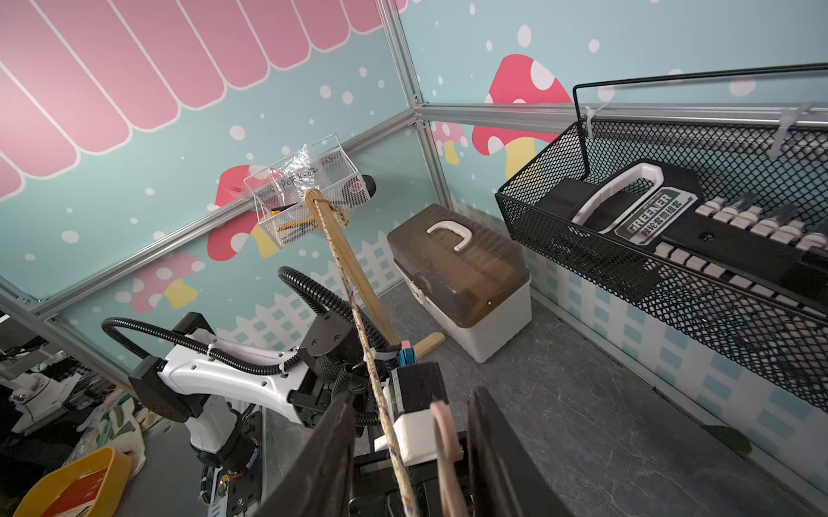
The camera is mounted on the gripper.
Is the white clip at pixel (591, 112) positioned to the left or right of the gripper in this frame? Answer: right
how far forward along the approach axis is the white clip at pixel (591, 112) relative to the finger tips Answer: 337 millimeters
How far above or below the gripper's pointing line is the white clip at pixel (591, 112) in the wrist camera image? Answer: up by 71 millimeters
